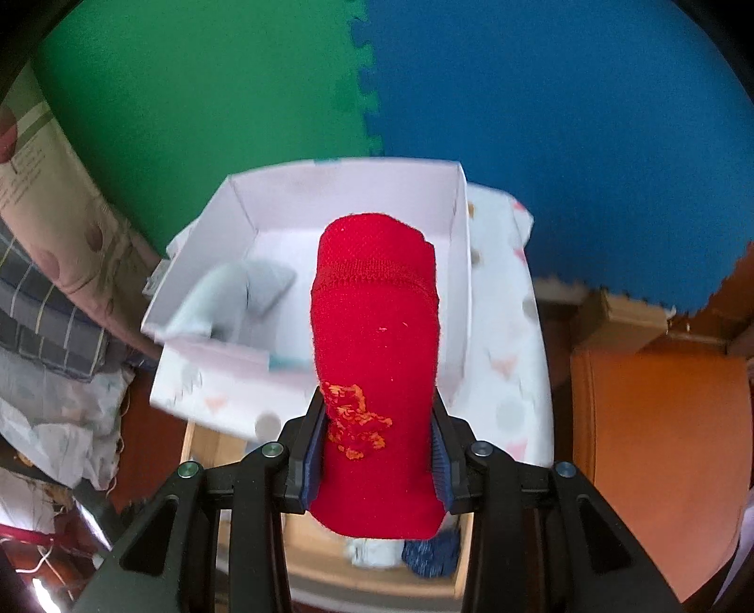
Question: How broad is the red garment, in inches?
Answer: 1.5

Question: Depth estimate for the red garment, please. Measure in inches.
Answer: 3.3

